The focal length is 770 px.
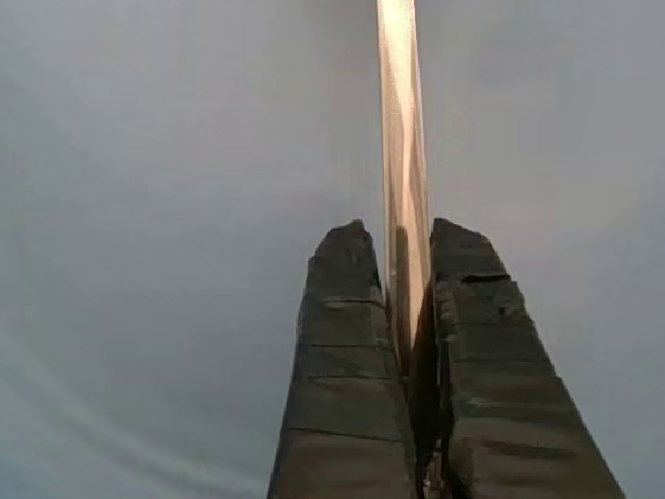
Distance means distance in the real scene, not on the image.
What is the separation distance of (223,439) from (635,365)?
0.264 feet

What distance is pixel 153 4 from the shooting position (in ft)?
0.454

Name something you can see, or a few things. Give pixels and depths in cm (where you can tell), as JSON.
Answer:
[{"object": "light-blue plate", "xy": [44, 205], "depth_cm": 13.9}, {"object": "slim silver fork", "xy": [401, 87]}]

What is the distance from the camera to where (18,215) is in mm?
138

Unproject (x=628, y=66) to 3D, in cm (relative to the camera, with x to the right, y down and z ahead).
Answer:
(5.6, -3.4, 14.6)

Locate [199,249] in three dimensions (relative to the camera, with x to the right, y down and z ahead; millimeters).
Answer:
(-25, 0, 144)

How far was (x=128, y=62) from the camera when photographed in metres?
0.139

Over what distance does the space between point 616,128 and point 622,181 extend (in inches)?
0.40

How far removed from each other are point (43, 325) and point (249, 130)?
0.170ft

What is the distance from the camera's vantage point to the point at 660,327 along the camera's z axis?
148 mm

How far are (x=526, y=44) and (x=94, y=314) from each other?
0.312ft

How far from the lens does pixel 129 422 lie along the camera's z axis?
0.141 metres

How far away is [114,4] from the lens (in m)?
0.137

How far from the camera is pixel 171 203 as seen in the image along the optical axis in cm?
14.3

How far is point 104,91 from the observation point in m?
0.139
